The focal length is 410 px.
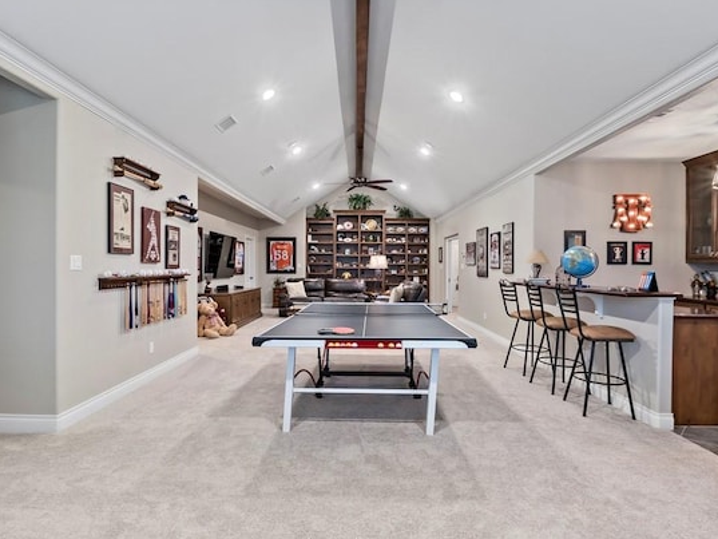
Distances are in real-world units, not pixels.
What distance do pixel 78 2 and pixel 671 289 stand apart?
22.8 ft

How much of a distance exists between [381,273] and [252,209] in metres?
4.50

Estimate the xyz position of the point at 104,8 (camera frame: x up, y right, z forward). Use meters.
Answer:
(1.63, -1.59, 2.55)

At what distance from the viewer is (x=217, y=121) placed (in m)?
4.52

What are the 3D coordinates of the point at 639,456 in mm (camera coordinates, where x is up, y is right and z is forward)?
(-1176, 1762, 2548)

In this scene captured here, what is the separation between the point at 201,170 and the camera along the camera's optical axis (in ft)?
17.8

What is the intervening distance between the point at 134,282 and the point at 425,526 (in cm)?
326

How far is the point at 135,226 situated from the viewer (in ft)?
12.8

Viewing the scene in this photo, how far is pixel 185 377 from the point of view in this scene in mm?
4332

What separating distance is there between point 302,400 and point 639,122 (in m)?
3.73

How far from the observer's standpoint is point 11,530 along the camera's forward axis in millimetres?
1820

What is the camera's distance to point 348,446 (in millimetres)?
2697

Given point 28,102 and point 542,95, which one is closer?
point 28,102

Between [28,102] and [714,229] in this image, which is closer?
[28,102]

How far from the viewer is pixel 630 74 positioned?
303cm

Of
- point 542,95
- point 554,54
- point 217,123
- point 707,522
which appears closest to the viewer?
point 707,522

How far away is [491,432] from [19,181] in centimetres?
386

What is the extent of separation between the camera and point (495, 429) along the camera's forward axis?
2964 mm

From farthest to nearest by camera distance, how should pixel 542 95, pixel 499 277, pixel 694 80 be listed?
pixel 499 277 > pixel 542 95 > pixel 694 80

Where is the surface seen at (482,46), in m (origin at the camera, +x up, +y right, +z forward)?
(1.91, 1.05, 3.48)

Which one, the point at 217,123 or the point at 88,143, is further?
the point at 217,123

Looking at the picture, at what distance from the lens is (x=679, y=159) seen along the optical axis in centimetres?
537

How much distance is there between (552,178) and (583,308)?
2.08 metres
